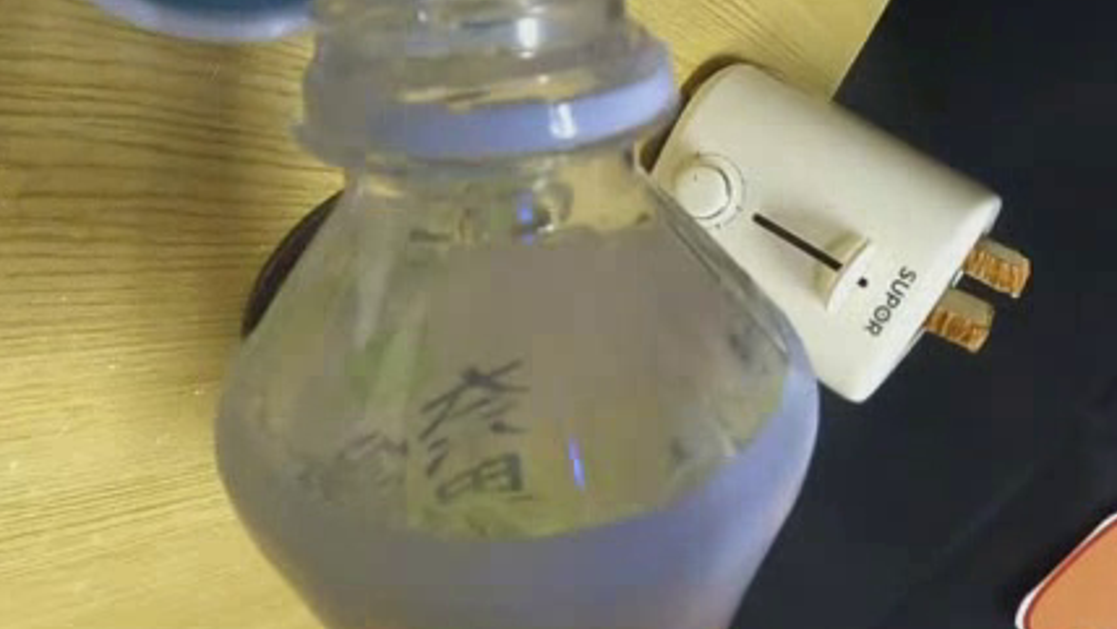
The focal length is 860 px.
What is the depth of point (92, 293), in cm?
23.1
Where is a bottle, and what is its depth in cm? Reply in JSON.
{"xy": [515, 405], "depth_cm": 6.5}
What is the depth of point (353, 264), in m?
0.07
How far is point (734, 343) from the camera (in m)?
0.07
